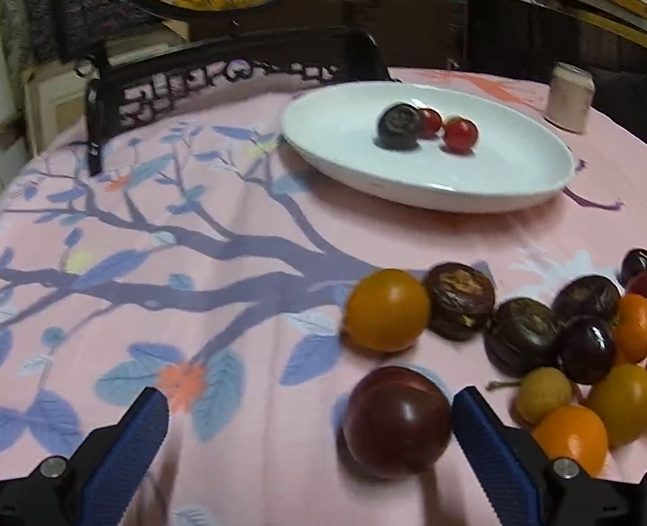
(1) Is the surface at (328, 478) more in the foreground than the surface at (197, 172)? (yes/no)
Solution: yes
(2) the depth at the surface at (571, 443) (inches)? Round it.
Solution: about 4 inches
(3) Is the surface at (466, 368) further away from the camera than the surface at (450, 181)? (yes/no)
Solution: no
